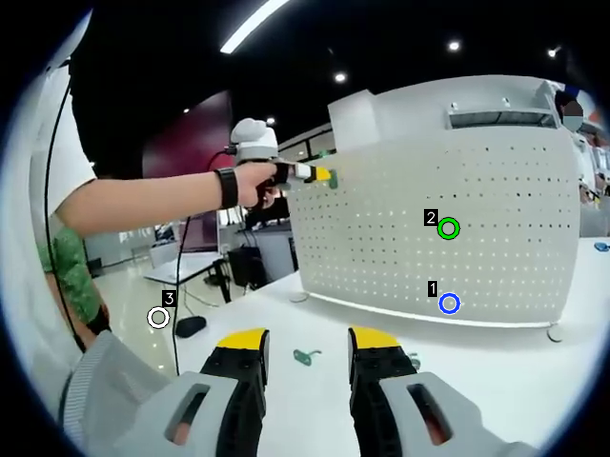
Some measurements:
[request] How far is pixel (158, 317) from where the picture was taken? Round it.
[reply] about 194 cm
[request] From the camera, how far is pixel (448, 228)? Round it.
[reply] about 30 cm
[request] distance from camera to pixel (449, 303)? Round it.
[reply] about 31 cm
